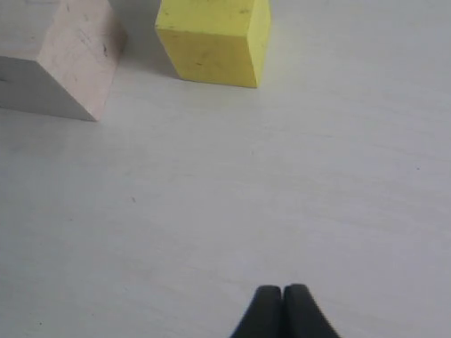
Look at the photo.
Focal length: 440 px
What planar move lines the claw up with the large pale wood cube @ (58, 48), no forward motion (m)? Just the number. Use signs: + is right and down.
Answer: (-0.133, -0.064)
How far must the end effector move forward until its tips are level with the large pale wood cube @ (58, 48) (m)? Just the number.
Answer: 0.185
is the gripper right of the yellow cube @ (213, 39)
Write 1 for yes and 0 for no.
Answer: 1
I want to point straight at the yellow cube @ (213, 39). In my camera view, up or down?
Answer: up
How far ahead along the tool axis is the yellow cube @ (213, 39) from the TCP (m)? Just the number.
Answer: 0.196
